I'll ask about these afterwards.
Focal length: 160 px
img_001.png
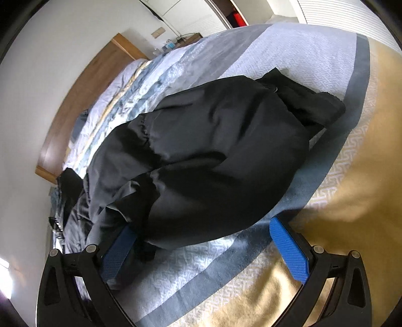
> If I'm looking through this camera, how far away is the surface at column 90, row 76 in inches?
38.3
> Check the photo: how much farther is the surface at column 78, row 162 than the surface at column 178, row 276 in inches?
29.3
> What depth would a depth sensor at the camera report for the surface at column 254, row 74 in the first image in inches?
5.3
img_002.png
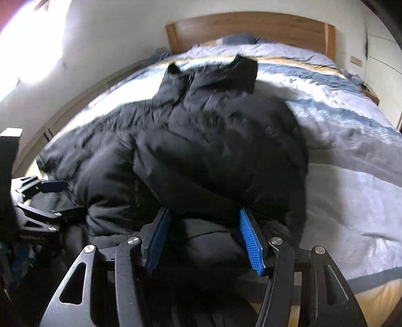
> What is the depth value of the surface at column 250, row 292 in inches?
4.1
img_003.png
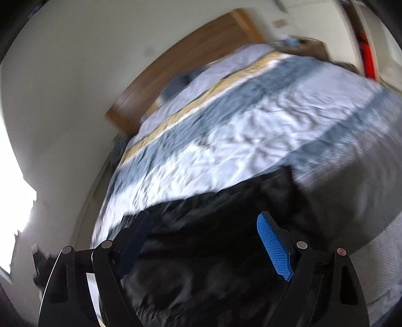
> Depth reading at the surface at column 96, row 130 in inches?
59.4
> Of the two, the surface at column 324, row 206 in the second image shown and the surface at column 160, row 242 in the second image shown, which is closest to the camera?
surface at column 160, row 242 in the second image shown
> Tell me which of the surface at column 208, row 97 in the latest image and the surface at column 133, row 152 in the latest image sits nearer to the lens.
surface at column 208, row 97 in the latest image
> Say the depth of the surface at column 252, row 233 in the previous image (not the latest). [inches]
3.2
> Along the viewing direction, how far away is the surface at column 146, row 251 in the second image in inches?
2.6
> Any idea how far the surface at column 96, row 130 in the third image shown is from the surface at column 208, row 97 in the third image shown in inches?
58.3
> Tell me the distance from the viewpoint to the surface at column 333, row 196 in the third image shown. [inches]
7.4
